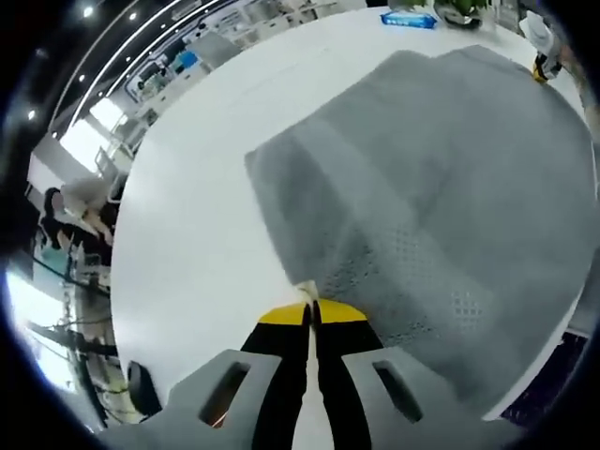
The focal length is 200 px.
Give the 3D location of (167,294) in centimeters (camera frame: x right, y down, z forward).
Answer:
(-16.3, 8.9, 17.6)

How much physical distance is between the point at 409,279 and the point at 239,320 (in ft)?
0.416

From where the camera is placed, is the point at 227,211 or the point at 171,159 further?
the point at 171,159

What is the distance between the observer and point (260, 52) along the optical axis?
1.653 feet

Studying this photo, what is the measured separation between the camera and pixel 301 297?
0.412ft

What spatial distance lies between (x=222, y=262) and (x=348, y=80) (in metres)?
0.274

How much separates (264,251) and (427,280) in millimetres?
119

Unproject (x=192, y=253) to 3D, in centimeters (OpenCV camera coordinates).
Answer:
(-12.2, 3.8, 18.4)

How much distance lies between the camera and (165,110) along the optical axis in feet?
5.507

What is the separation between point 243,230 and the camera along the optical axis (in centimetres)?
17.2

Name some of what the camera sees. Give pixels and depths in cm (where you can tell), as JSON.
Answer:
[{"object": "towel", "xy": [441, 178]}, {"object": "white table", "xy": [197, 225], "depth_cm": 19.9}]

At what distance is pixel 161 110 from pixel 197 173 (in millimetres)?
2486

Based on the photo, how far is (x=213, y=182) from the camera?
0.221 meters

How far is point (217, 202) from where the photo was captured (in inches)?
7.90

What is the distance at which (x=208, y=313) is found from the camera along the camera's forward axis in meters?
0.148

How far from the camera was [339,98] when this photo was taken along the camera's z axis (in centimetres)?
20.9

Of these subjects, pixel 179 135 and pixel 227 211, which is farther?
pixel 179 135

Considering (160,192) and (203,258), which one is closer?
(203,258)
